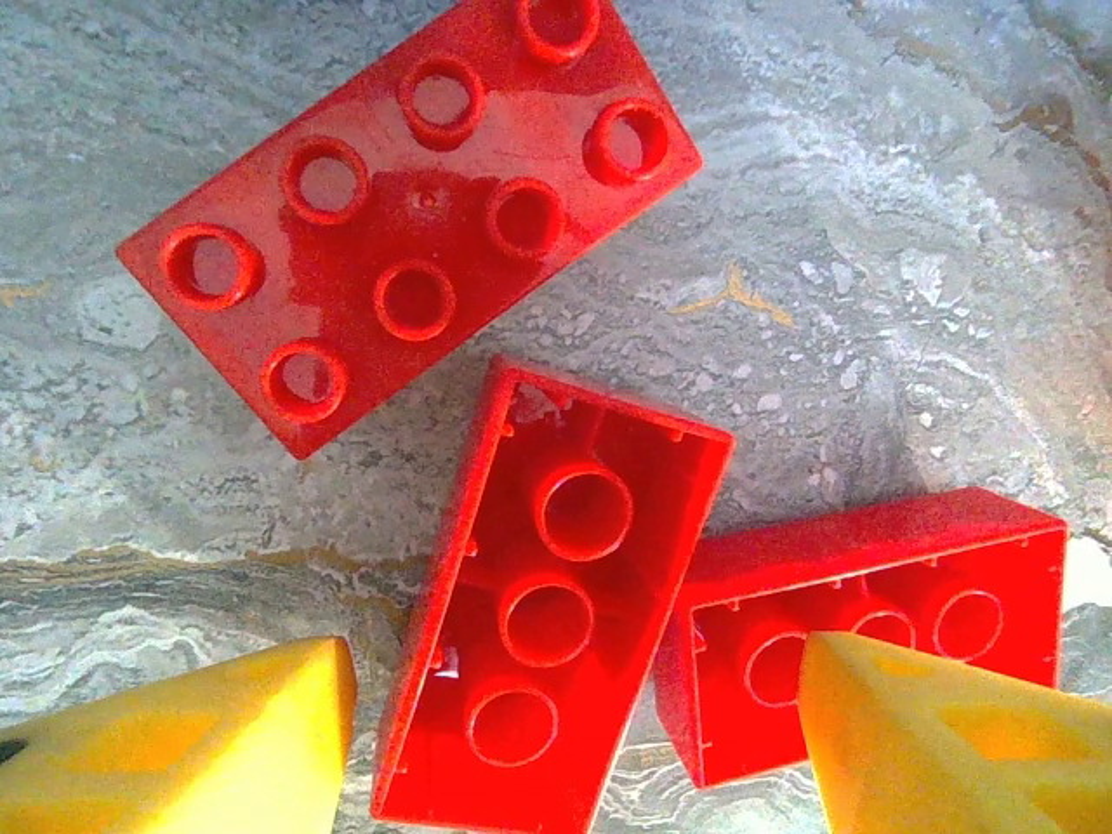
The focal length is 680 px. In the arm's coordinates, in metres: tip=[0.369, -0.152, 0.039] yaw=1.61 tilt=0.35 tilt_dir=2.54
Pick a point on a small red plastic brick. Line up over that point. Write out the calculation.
Small red plastic brick: pixel (584, 490)
Going straight down, the gripper lands at: (571, 667)
Offset right in the image ~ 0.003 m
Offset up in the image ~ 0.024 m
Image right, in the arm's axes = (cos(yaw), sin(yaw)) = (cos(1.61), sin(1.61)) = (-0.039, 0.999)
Image up, in the arm's axes = (-sin(yaw), cos(yaw)) = (-0.999, -0.039)
Move = offset right * image right + offset up * image up = 0.003 * (-0.039, 0.999) + 0.024 * (-0.999, -0.039) = (-0.024, 0.002) m
Goal = tip + move = (0.369, -0.152) + (-0.024, 0.002) = (0.345, -0.150) m
Length of the move = sqrt((-0.024)**2 + 0.002**2) = 0.024 m
Lined up already (within 0.02 m)? 0.024 >= 0.02, so no
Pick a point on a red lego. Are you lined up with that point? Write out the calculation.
Red lego: pixel (330, 264)
Going straight down, the gripper lands at: (571, 667)
Offset right in the image ~ -0.029 m
Offset up in the image ~ 0.054 m
Image right, in the arm's axes = (cos(yaw), sin(yaw)) = (cos(1.61), sin(1.61)) = (-0.039, 0.999)
Image up, in the arm's axes = (-sin(yaw), cos(yaw)) = (-0.999, -0.039)
Move = offset right * image right + offset up * image up = -0.029 * (-0.039, 0.999) + 0.054 * (-0.999, -0.039) = (-0.053, -0.031) m
Goal = tip + move = (0.369, -0.152) + (-0.053, -0.031) = (0.316, -0.183) m
Length of the move = sqrt((-0.053)**2 + (-0.031)**2) = 0.061 m
Lined up (within 0.02 m)? 0.061 >= 0.02, so no
